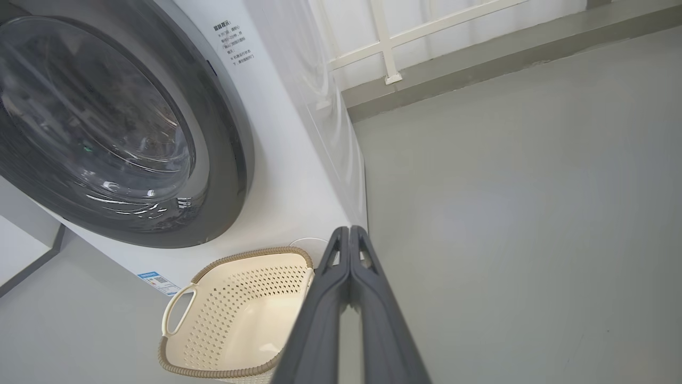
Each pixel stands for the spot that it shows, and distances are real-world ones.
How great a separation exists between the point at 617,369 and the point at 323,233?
0.437 m

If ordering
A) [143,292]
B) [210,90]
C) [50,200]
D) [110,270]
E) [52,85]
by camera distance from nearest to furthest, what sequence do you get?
[210,90] → [52,85] → [50,200] → [143,292] → [110,270]

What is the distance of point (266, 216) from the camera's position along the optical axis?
0.472 metres

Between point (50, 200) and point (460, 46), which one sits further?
point (460, 46)

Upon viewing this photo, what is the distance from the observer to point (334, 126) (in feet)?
1.696

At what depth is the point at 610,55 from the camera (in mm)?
783

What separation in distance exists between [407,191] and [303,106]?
38.0 cm

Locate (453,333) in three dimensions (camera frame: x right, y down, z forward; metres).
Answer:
(0.168, 0.213, 0.387)

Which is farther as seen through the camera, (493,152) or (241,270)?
(493,152)

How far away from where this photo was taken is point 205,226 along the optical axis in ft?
1.383

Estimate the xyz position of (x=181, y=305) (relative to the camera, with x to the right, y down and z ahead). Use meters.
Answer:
(-0.316, 0.227, 0.509)

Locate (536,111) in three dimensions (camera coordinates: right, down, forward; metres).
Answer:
(0.537, -0.219, 0.707)

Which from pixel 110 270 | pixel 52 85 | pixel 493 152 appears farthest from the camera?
pixel 110 270

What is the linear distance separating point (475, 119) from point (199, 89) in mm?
759

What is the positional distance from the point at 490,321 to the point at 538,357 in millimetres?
68

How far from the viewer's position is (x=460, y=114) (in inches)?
32.71

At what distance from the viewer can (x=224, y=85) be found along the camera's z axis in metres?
0.304

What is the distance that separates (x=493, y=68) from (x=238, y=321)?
1074 mm

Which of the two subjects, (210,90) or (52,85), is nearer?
(210,90)

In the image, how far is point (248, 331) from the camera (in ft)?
1.814

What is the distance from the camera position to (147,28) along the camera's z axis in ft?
0.828

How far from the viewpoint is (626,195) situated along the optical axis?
44.0 centimetres

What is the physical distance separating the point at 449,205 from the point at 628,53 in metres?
0.829
